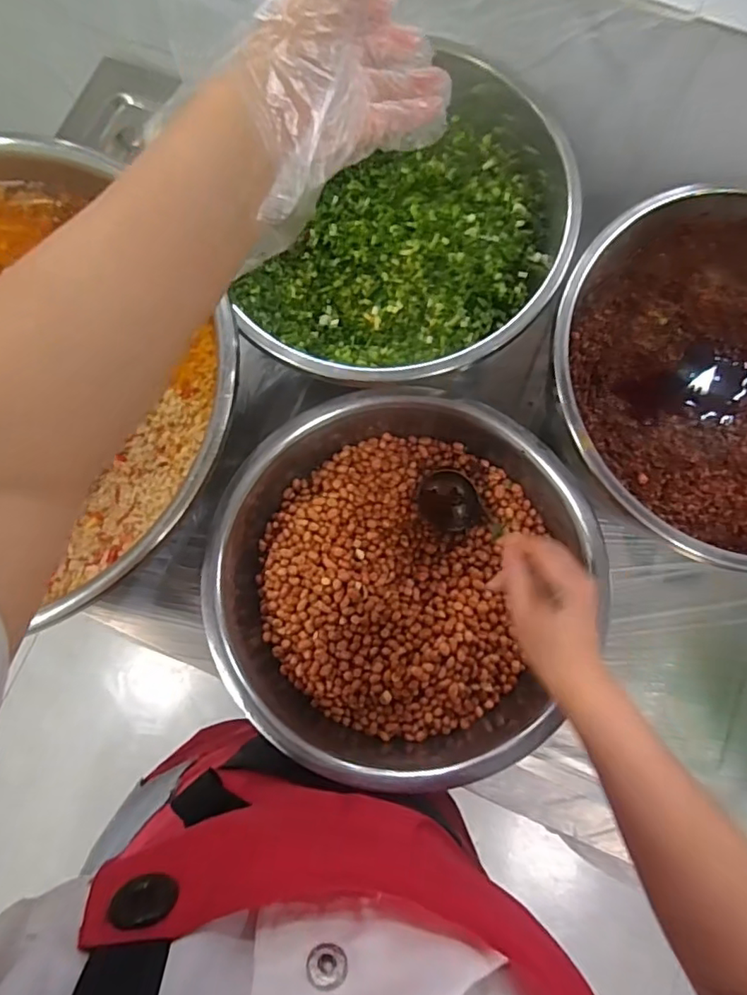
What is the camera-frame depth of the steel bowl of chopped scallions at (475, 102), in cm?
56.6
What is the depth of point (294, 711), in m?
0.48
